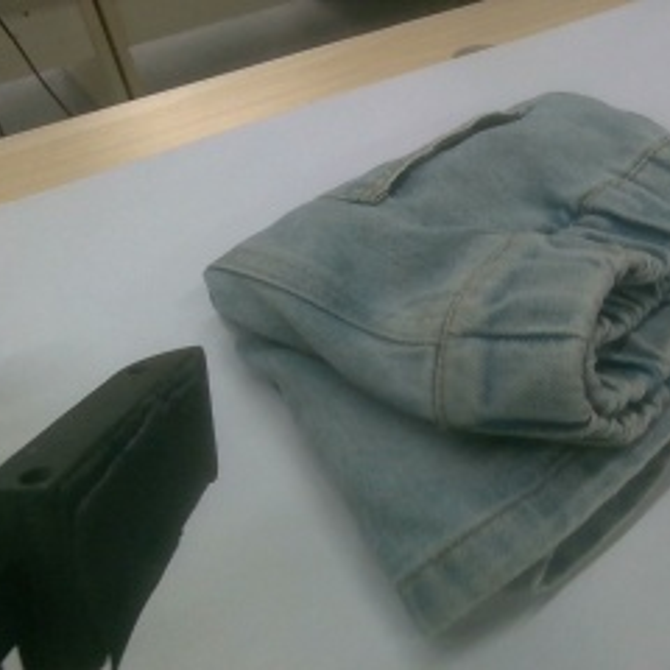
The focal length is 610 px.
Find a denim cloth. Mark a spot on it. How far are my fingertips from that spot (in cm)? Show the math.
Where the fingertips would meet: pixel (465, 375), depth: about 11.4 cm
Denim cloth: pixel (492, 311), depth: about 17.7 cm
Forward = object depth - fingertip depth = 17.7 - 11.4 = 6.3 cm
Right of the fingertips: about 1.3 cm
Down from the fingertips: about -1.4 cm
Total distance = sqrt(forward^2 + right^2 + down^2) = sqrt(6.3^2 + 1.3^2 + (-1.4)^2) = 6.6 cm
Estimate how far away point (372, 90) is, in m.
0.37
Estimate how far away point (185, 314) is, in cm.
25.3
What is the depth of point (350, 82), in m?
0.41
